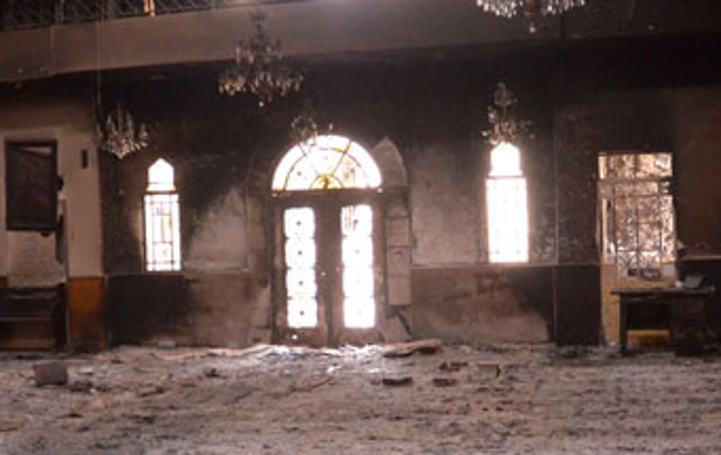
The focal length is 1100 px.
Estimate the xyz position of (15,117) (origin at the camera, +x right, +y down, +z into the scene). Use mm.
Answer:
(-4743, -1512, 14876)

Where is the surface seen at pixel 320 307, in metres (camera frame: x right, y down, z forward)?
(-0.54, 1.07, 14.63)

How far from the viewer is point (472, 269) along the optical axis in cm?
1409

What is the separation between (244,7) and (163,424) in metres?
6.12

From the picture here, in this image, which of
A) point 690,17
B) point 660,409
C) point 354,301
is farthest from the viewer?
point 354,301

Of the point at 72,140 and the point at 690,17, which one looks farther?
the point at 72,140

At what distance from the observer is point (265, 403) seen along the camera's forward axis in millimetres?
9850

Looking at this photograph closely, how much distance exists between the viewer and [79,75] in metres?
13.9

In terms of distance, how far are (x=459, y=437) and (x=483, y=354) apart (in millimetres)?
5198

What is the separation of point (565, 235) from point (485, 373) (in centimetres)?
306

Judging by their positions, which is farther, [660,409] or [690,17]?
[690,17]

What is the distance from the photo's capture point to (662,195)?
1364 centimetres

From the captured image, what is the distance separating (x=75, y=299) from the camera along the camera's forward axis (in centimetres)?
1482

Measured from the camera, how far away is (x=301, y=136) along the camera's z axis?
1432 cm

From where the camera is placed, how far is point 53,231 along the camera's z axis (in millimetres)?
14722

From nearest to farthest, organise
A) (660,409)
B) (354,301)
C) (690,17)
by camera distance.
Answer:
(660,409) < (690,17) < (354,301)

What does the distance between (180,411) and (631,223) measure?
665cm

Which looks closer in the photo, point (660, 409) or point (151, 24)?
point (660, 409)

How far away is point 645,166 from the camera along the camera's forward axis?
13694 mm

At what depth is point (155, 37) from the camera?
13433mm

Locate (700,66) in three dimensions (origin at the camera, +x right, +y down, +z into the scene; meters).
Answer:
(4.12, -1.95, 13.59)

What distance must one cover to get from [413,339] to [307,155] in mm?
2810

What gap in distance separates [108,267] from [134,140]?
5.92ft
